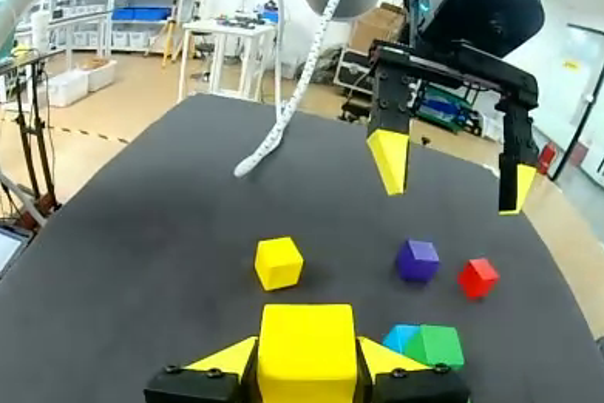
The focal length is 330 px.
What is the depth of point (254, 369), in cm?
8.8
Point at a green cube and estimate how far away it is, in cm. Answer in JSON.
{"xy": [434, 346], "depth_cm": 19.0}
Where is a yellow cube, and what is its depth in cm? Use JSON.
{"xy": [306, 349], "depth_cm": 8.9}
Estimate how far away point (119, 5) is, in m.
3.213
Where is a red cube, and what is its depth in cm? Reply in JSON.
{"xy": [479, 277], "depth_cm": 31.2}
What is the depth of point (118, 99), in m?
2.326
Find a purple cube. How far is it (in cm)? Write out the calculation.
Location: (417, 261)
Edges: (397, 259), (437, 264)
Apparent size = sqrt((437 - 397)^2 + (264 - 259)^2) = 40 px
Real size ≈ 4.1 cm
Depth = focal length * real size / apparent size = 330 * 4.1 / 40 = 33.8 cm
